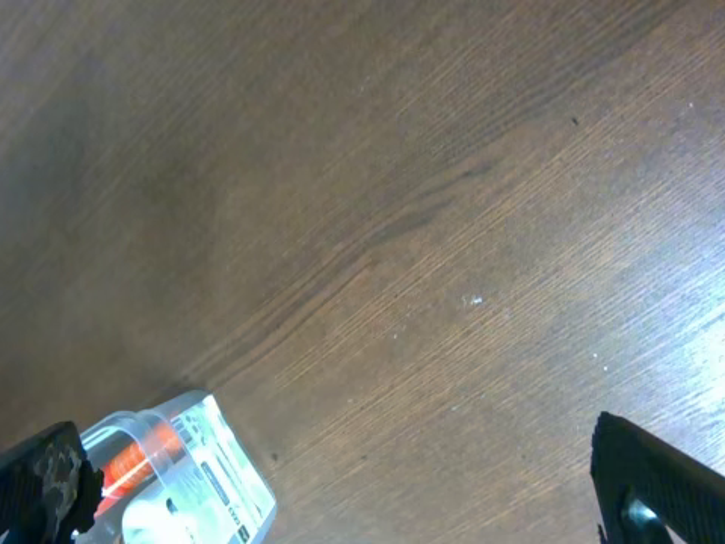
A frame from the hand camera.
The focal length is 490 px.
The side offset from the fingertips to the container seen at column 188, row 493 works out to 7.8 centimetres left.
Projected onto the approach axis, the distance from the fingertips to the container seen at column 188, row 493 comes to 13.5 centimetres.
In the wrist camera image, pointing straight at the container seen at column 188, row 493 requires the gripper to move down.
